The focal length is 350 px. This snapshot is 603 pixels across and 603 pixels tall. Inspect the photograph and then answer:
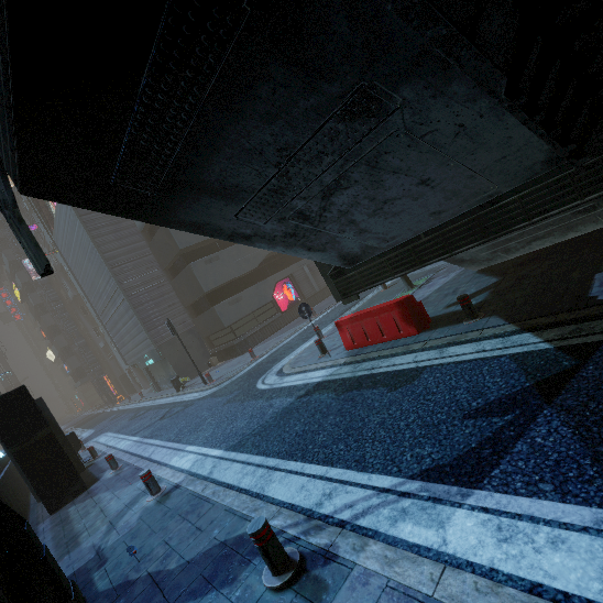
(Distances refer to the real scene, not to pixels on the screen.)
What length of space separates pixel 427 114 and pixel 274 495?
542 cm

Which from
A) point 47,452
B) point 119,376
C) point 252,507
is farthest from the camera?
point 119,376

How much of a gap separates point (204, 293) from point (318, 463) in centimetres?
1775

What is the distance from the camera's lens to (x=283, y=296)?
2494 cm

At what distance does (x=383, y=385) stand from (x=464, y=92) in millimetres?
5036

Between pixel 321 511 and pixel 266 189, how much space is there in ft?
13.9

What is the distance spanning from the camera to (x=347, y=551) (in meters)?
3.57

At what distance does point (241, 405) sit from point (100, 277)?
18907 millimetres

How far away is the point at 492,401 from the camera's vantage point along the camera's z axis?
4700 mm

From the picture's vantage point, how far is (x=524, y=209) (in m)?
5.24

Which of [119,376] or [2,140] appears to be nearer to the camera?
[2,140]

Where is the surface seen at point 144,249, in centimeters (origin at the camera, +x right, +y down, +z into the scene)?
(-1082, -362, 2401)

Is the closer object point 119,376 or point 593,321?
point 593,321

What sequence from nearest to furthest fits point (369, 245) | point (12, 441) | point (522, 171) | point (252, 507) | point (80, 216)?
point (522, 171) < point (252, 507) < point (369, 245) < point (12, 441) < point (80, 216)

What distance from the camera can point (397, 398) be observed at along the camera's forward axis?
6104 millimetres

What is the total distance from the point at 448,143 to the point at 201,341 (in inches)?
898

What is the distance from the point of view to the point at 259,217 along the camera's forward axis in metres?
5.46

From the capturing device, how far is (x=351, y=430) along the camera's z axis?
5892 mm

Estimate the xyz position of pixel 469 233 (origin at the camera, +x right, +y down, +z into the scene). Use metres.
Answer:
(2.77, -1.13, 5.89)

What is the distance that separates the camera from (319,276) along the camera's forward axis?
90.2 ft

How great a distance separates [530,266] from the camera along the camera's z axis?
29.2 ft

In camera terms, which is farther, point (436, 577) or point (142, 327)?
point (142, 327)

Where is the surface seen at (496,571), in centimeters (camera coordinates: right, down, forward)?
(149, 207, 274)
